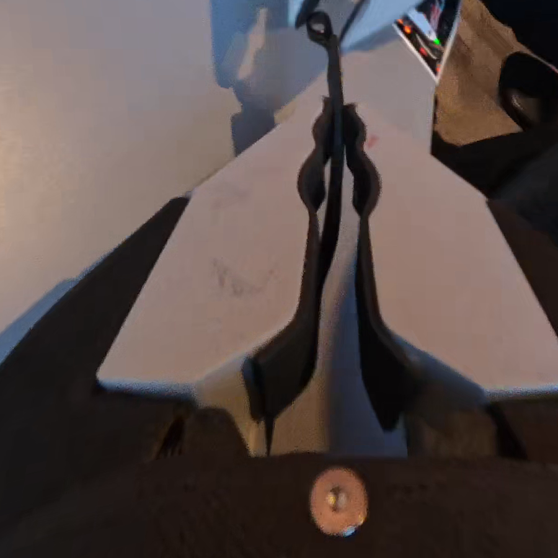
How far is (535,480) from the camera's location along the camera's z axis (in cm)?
5.5

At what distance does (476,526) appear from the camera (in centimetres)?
5.4

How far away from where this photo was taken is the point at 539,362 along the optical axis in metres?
0.068

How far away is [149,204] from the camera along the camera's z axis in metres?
0.149

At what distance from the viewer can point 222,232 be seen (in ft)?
0.297

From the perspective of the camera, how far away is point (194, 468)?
0.060 m

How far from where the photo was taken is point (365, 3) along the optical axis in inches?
5.01

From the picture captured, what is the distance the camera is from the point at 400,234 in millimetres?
86

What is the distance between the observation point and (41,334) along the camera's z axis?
7.9 centimetres
